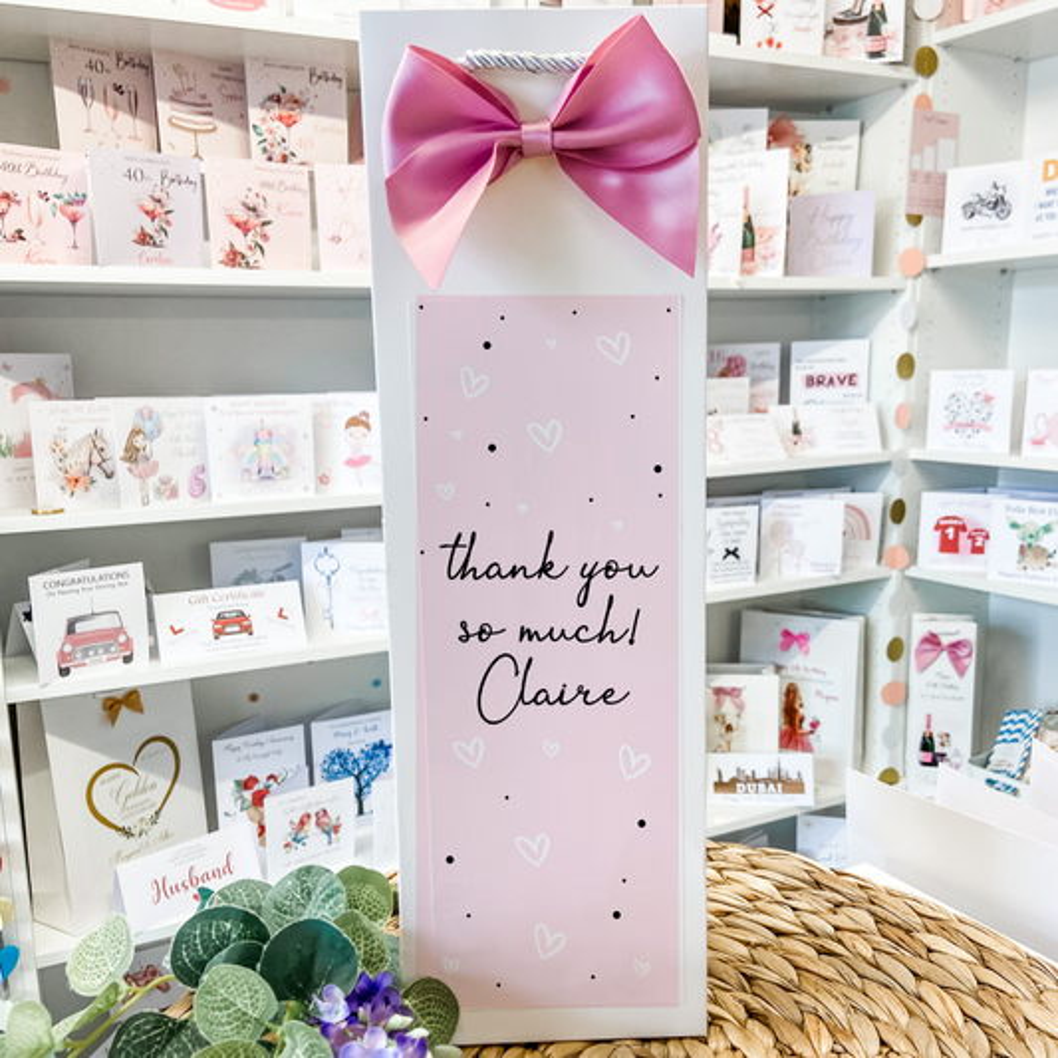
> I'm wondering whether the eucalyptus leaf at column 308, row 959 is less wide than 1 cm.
No.
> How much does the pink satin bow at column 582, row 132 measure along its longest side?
11.7 cm.
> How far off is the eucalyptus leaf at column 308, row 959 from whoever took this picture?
48.2 cm.
